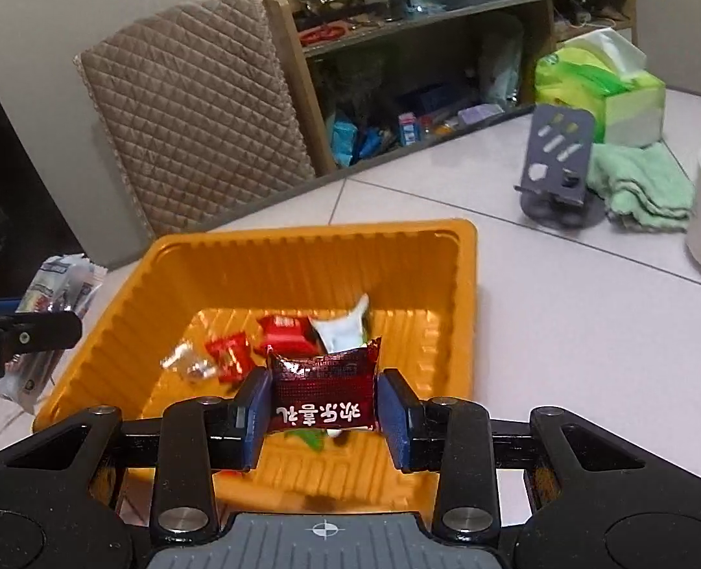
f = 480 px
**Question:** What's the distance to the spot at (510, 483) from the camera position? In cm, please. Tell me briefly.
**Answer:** The spot at (510, 483) sits 25.5cm from the camera.

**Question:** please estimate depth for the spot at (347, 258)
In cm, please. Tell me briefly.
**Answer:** The camera sees the spot at (347, 258) at a depth of 36.3cm.

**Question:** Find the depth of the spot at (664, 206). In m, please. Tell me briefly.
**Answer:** From the lens, the spot at (664, 206) is about 0.360m away.

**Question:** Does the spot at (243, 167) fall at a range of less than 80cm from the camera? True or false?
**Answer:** False.

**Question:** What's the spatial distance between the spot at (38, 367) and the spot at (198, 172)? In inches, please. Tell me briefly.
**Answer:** The direct distance between the spot at (38, 367) and the spot at (198, 172) works out to 36.9in.

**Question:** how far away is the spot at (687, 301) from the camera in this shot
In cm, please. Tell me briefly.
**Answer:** The spot at (687, 301) appears at a camera distance of 31.1cm.

